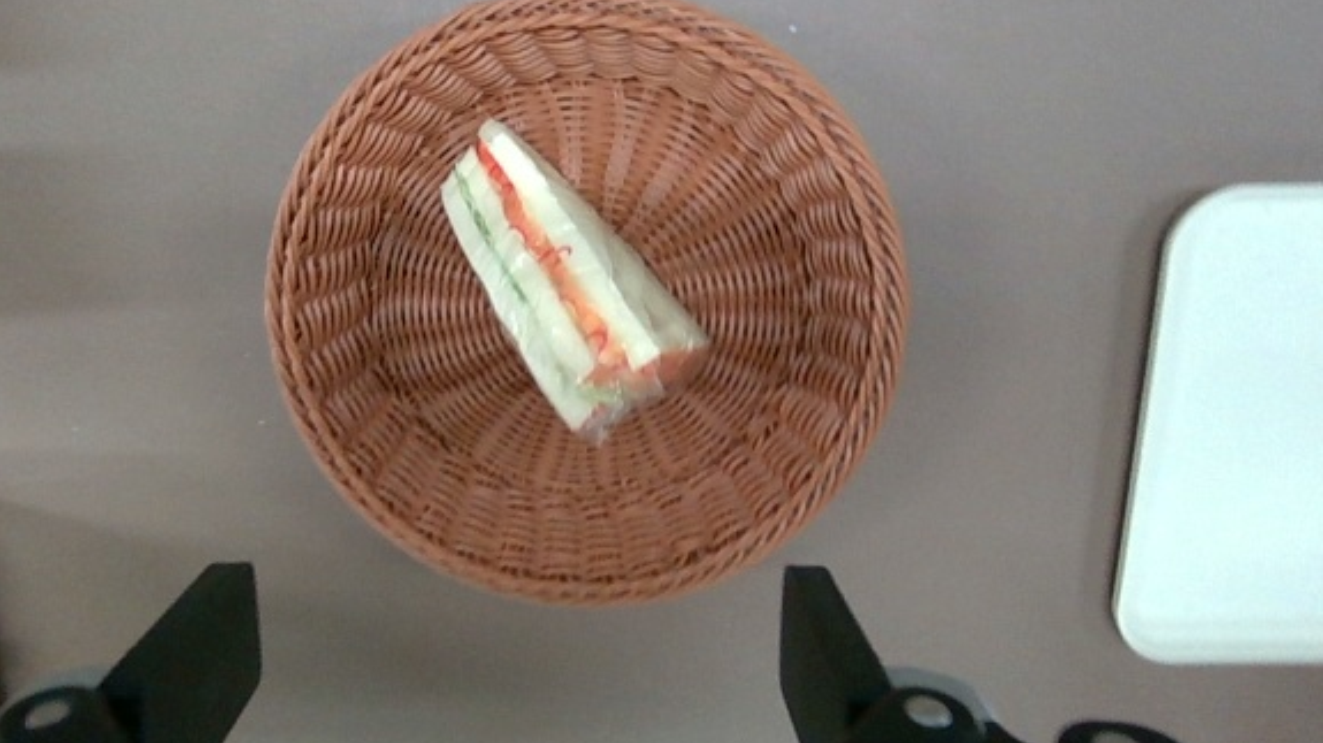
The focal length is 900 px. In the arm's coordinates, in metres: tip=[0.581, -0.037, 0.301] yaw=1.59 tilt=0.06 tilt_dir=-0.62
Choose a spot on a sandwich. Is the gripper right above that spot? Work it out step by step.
Sandwich: at (569, 281)
Going straight down, the gripper lands at: (574, 328)
Gap right in the picture ≈ -0.002 m
Gap up in the picture ≈ 0.015 m
Picture right, in the arm's axes = (cos(yaw), sin(yaw)) = (cos(1.59), sin(1.59)) = (-0.019, 1.000)
Picture up, in the arm's axes = (-sin(yaw), cos(yaw)) = (-1.000, -0.019)
Move = gap right × picture right + gap up × picture up = -0.002 × (-0.019, 1.000) + 0.015 × (-1.000, -0.019) = (-0.015, -0.002) m
Target = tip + move = (0.581, -0.037) + (-0.015, -0.002) = (0.566, -0.039) m
Distance to move = √((-0.015)² + (-0.002)²) = 0.015 m
Lined up (within 0.02 m)? 0.015 < 0.02, so yes
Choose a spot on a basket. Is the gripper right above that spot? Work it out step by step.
Basket: at (346, 307)
Going straight down, the gripper lands at: (574, 328)
Gap right in the picture ≈ -0.117 m
Gap up in the picture ≈ -0.013 m (measured in the arm's xy plane; from this camera angle, the point appears above the landing spot)
Picture right, in the arm's axes = (cos(yaw), sin(yaw)) = (cos(1.59), sin(1.59)) = (-0.019, 1.000)
Picture up, in the arm's axes = (-sin(yaw), cos(yaw)) = (-1.000, -0.019)
Move = gap right × picture right + gap up × picture up = -0.117 × (-0.019, 1.000) + (-0.013) × (-1.000, -0.019) = (0.015, -0.117) m
Target = tip + move = (0.581, -0.037) + (0.015, -0.117) = (0.596, -0.154) m
Distance to move = √(0.015² + (-0.117)²) = 0.118 m
Lined up (within 0.02 m)? 0.118 ≥ 0.02, so no
